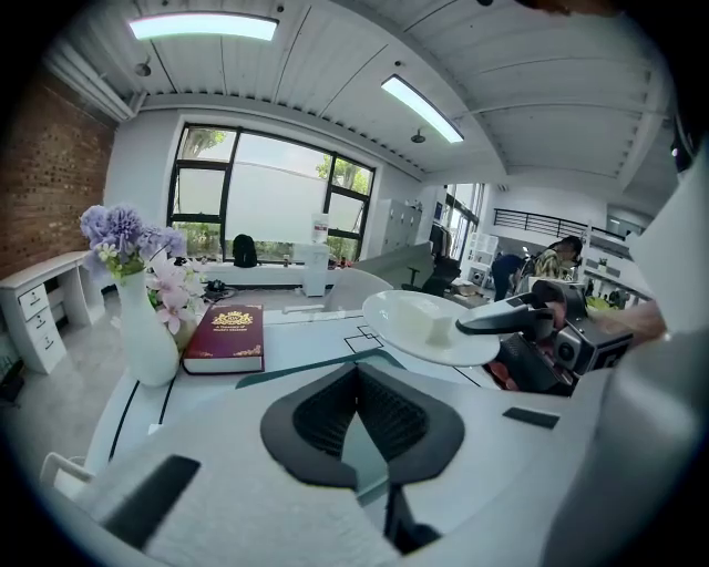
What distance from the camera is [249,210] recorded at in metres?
2.34

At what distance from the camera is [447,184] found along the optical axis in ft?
10.08

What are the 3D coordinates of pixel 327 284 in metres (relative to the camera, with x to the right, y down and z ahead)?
(-0.508, 0.034, 3.066)

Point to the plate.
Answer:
[388, 311]

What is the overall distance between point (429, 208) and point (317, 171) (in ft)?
9.49

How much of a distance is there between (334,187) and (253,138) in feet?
5.43

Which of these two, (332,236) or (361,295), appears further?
(332,236)

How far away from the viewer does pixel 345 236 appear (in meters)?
3.40

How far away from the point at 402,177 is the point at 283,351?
13.083 feet

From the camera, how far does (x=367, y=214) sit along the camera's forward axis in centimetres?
341.9

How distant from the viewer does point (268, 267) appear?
249.7 centimetres

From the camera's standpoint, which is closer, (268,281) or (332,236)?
(268,281)

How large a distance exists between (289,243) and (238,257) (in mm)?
926

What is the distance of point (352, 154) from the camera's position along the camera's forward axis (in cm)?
268.0

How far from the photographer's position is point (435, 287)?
2452mm

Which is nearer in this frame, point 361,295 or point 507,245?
point 361,295

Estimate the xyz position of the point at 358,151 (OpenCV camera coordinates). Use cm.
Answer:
(6.5, -241.2, 261.8)

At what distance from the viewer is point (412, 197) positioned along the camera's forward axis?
3.56 m
